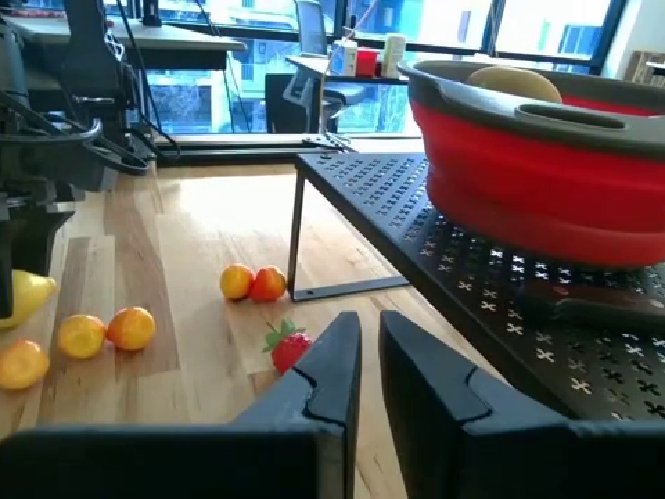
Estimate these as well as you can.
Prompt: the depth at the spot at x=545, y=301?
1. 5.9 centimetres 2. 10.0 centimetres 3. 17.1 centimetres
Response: 3

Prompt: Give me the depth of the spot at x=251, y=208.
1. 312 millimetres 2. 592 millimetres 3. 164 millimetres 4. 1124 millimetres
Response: 2

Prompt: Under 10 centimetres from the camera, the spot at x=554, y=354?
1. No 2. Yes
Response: 1

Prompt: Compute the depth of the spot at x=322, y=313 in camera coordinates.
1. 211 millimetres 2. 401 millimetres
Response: 2

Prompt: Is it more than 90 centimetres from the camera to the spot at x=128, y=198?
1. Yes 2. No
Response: 2

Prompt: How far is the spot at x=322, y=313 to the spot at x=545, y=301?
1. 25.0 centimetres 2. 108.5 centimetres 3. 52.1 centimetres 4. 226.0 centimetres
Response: 1

